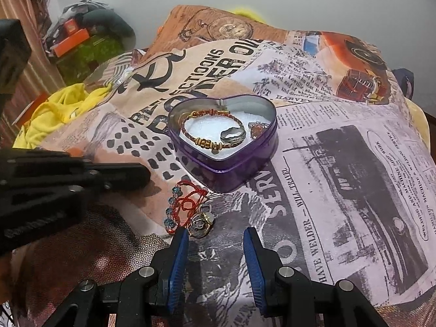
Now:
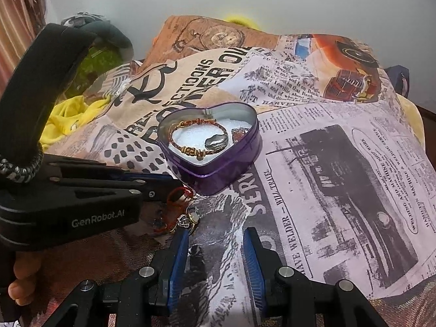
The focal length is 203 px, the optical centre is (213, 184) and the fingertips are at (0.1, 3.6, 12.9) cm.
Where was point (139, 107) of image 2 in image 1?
[145, 95]
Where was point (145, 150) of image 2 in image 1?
[151, 140]
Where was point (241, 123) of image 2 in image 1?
[257, 117]
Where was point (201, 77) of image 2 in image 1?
[211, 67]
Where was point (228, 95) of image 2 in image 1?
[241, 86]
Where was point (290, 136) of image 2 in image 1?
[306, 135]
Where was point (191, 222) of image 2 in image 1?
[206, 222]
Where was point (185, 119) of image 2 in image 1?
[197, 109]
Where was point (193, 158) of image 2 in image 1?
[208, 151]
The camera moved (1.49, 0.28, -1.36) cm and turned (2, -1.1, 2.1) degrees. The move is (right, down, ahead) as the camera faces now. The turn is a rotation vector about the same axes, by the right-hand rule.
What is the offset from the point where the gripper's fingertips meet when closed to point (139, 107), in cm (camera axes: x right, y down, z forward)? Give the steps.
Match in image 1: (145, 95)
Lens distortion: too large to triangulate
Depth: about 25.7 cm
Right of the camera: about -10.4 cm
Down from the camera: about -10.7 cm
Offset = (right, down, depth) - fingertips = (-10.4, -10.7, 25.7) - (0.1, 3.6, 12.9) = (-10.5, -14.3, 12.8) cm
Between the fingers? no
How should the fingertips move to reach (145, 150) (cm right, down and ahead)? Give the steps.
Match in image 1: (151, 140)
Lens distortion: small
Without the rotation = (151, 140) rotated by (-2, 1.1, -2.1) degrees = (154, 150)
Shift in x = 154 - 145 = 9 px, too small to triangulate
Depth: about 21.4 cm
Right of the camera: about -7.6 cm
Down from the camera: about -3.7 cm
Offset = (right, down, depth) - fingertips = (-7.6, -3.7, 21.4) - (0.1, 3.6, 12.9) = (-7.7, -7.3, 8.5) cm
Between the fingers? no
